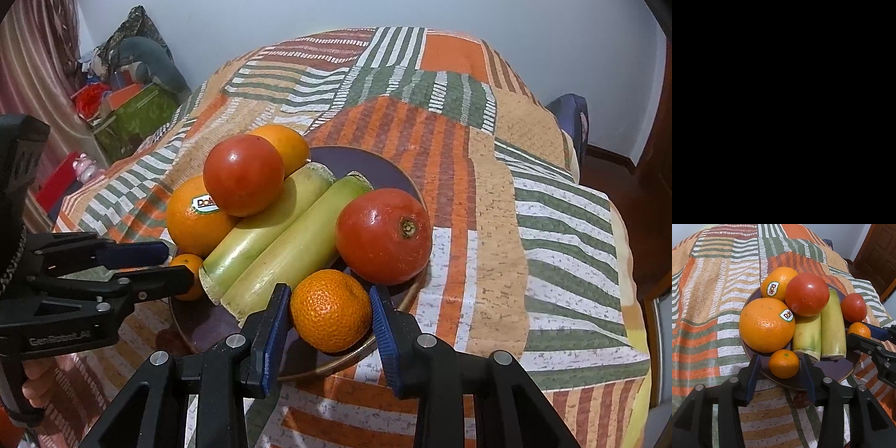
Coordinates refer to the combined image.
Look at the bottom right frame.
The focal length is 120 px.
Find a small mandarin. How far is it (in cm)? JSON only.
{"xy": [784, 364], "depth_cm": 12.1}
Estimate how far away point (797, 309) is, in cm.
12.7
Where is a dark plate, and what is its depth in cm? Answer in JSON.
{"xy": [849, 372], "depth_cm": 13.3}
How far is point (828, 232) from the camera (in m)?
1.090
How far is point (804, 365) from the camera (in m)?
0.099
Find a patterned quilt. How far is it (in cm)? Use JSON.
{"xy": [703, 298], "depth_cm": 18.3}
